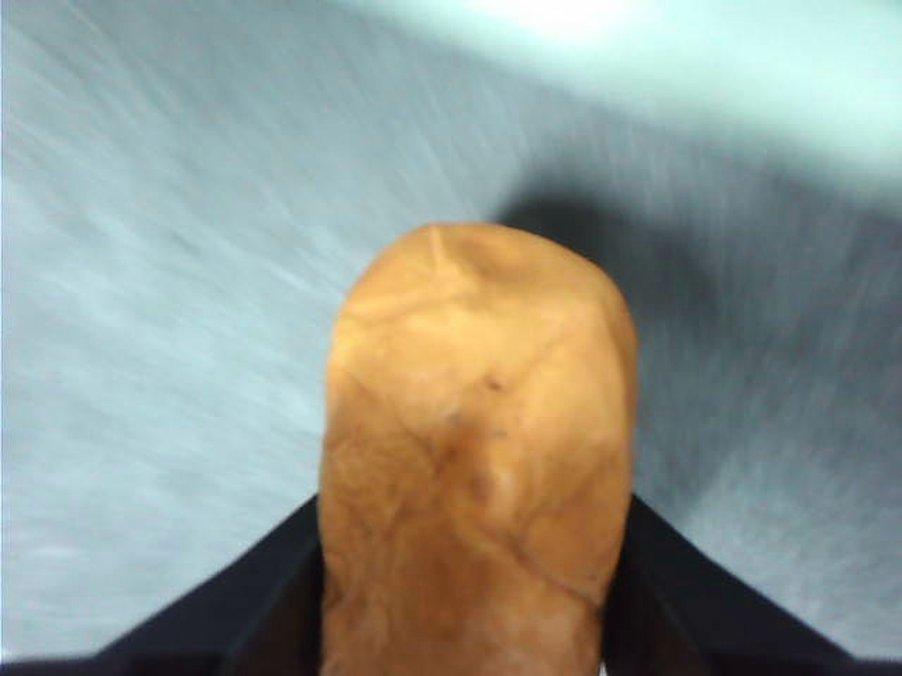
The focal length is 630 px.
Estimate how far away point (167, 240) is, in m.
0.181
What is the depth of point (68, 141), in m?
0.186
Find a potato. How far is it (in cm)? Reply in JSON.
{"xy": [479, 449], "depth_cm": 7.7}
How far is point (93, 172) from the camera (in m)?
0.185
